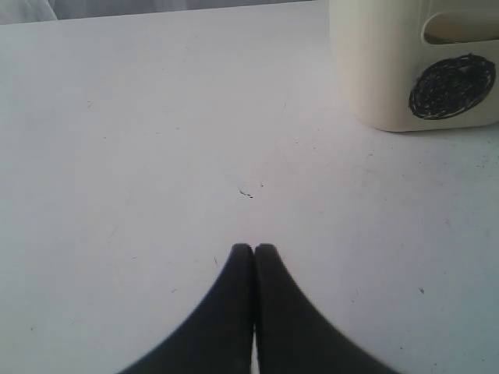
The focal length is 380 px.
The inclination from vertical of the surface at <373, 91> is 8 degrees.
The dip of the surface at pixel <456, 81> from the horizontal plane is 86 degrees.
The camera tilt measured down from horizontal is 45 degrees.
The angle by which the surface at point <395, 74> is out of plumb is 7 degrees.
